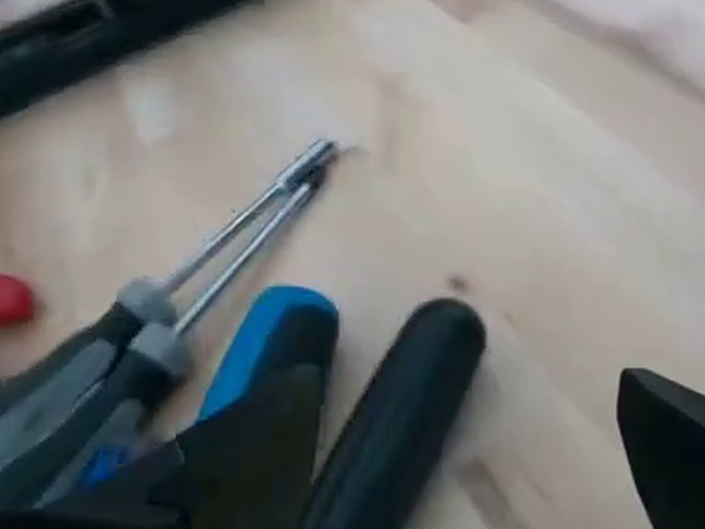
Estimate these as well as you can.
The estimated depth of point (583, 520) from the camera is 157mm.
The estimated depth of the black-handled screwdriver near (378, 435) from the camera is 164mm.
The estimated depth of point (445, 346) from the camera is 176mm.
